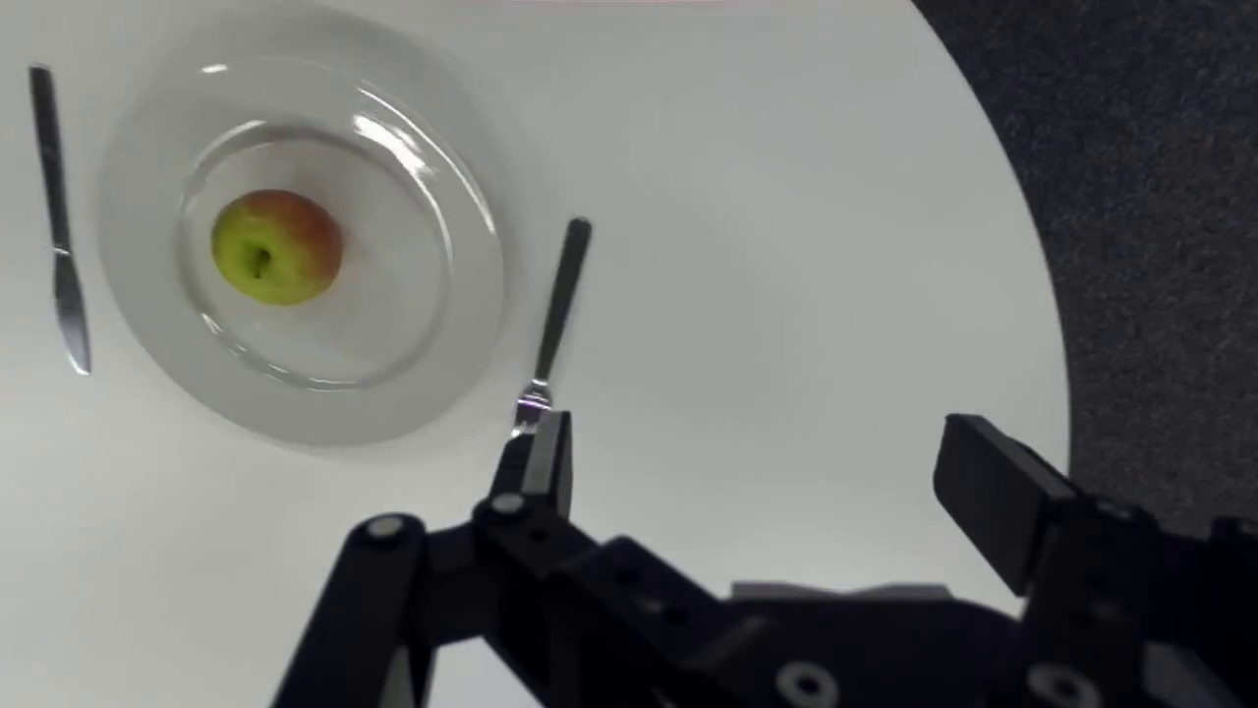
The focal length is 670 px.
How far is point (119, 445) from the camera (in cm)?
50.2
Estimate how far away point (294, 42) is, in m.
0.404
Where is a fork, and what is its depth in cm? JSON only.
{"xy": [561, 305], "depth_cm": 46.5}
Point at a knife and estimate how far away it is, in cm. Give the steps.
Pixel: (59, 216)
Endpoints: (36, 66), (79, 373)
Size in pixels = sqrt((79 - 36)^2 + (373 - 66)^2) = 310 px
Actual size: about 20.3 cm
Depth = focal length * actual size / size in pixels = 670 * 20.3 / 310 = 43.9 cm
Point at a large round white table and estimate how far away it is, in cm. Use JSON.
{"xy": [767, 247], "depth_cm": 45.5}
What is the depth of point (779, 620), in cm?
8.3
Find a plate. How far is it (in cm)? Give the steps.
Pixel: (478, 294)
Endpoints: (98, 242), (495, 209)
Size in pixels = sqrt((495 - 98)^2 + (242 - 209)^2) = 398 px
Actual size: about 25.0 cm
Depth = focal length * actual size / size in pixels = 670 * 25.0 / 398 = 42.1 cm
